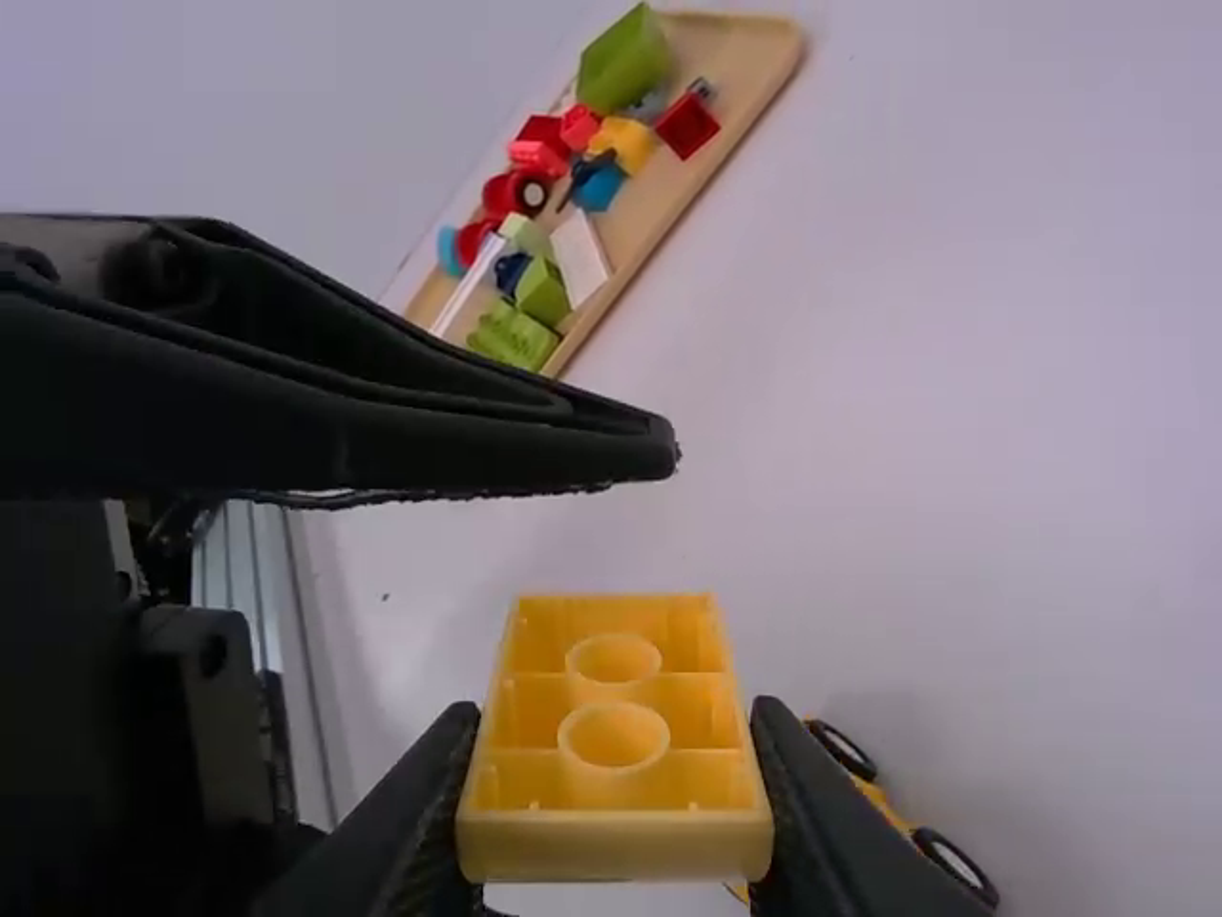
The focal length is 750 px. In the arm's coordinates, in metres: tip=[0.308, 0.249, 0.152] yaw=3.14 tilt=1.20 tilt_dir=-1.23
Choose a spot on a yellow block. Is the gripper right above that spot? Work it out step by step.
Yellow block: pixel (611, 843)
Where the gripper would land: (618, 741)
Gap right in the image ~ 0.009 m
Gap up in the image ~ -0.014 m
Image right, in the arm's axes = (cos(yaw), sin(yaw)) = (cos(3.14), sin(3.14)) = (-1.000, 0.002)
Image up, in the arm's axes = (-sin(yaw), cos(yaw)) = (-0.002, -1.000)
Move = gap right * image right + gap up * image up = 0.009 * (-1.000, 0.002) + (-0.014) * (-0.002, -1.000) = (-0.009, 0.014) m
Target = tip + move = (0.308, 0.249) + (-0.009, 0.014) = (0.299, 0.263) m
Length of the move = sqrt((-0.009)**2 + 0.014**2) = 0.017 m
Lined up (within 0.02 m)? 0.017 < 0.02, so yes
